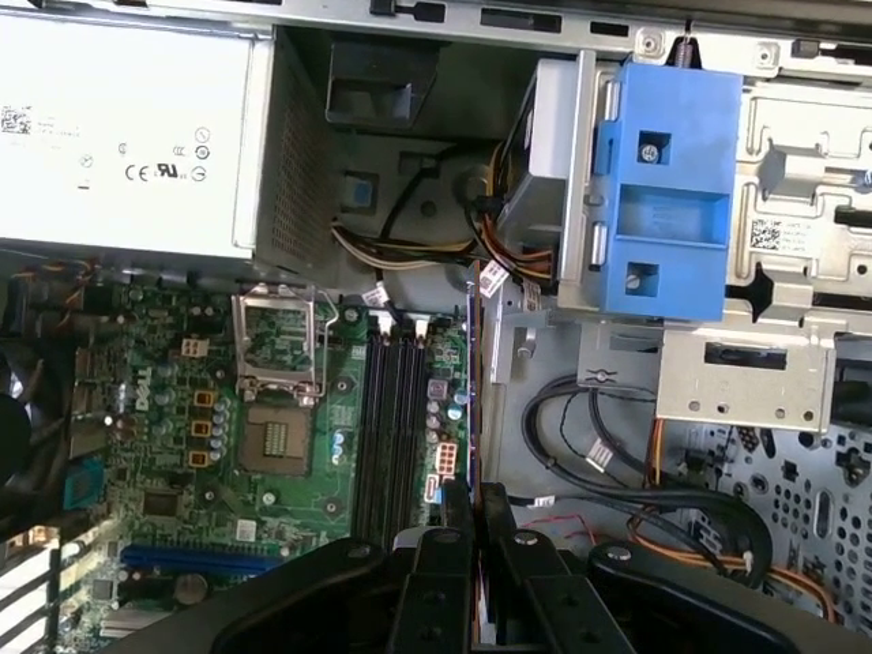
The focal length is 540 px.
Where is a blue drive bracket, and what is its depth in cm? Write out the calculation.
Location: (664, 160)
Edge pixels: (652, 315), (673, 67)
Size in pixels = √((673 - 652)² + (315 - 67)²) = 249 px
Physical size ≈ 8.1 cm
Depth = focal length × physical size / size in pixels = 540 × 8.1 / 249 = 17.6 cm
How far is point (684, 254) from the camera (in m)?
0.17
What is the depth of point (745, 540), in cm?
27.0
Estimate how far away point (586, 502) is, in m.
0.33
